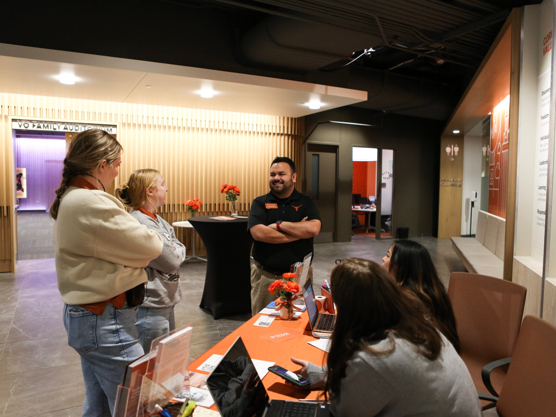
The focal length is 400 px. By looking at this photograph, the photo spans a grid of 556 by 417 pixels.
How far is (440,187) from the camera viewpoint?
38.0 ft

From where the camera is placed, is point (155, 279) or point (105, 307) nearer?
point (105, 307)

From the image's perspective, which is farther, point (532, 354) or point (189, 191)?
point (189, 191)

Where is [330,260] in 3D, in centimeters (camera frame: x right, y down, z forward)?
(105, 104, 797)

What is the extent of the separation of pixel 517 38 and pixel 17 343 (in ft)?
17.6

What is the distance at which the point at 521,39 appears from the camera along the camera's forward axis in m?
3.27

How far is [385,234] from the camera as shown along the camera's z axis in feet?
38.9

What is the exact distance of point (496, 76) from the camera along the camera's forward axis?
5.22 meters

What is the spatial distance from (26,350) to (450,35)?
6155mm

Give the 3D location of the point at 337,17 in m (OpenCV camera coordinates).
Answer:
(0.70, -2.26, 4.69)

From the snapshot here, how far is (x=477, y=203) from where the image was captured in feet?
38.0

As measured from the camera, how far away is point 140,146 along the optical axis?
304 inches

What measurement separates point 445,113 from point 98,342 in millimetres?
10435

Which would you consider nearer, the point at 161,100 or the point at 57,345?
the point at 57,345

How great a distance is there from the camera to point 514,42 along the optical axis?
330cm

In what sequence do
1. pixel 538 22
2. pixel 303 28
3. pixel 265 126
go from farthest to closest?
pixel 265 126
pixel 303 28
pixel 538 22

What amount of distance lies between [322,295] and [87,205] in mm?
1790

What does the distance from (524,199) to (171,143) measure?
639cm

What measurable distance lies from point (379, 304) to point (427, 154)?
11.5m

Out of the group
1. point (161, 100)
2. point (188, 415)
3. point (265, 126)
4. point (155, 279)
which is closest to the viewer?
point (188, 415)

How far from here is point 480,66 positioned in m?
5.18

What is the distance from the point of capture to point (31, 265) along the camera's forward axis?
23.9 feet

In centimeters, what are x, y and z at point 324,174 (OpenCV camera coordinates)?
(118, -88, 1012)
